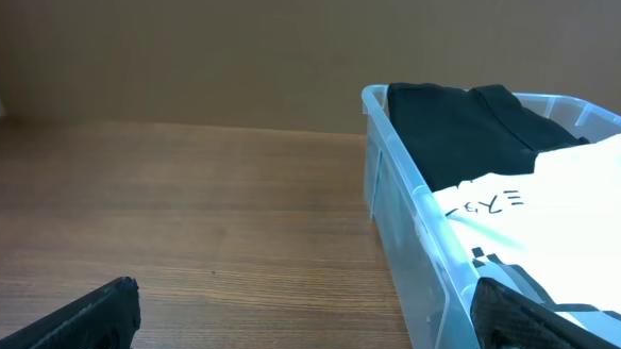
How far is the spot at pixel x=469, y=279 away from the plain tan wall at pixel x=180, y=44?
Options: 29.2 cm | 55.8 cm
55.8 cm
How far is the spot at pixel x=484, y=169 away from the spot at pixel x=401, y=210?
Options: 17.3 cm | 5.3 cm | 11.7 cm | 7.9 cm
7.9 cm
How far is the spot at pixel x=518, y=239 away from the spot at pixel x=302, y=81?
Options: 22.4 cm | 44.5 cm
44.5 cm
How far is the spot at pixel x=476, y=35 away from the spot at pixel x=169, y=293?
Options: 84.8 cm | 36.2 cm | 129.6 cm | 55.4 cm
55.4 cm
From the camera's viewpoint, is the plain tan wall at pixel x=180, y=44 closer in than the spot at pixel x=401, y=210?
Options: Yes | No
No
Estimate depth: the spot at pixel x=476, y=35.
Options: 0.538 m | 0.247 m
0.538 m
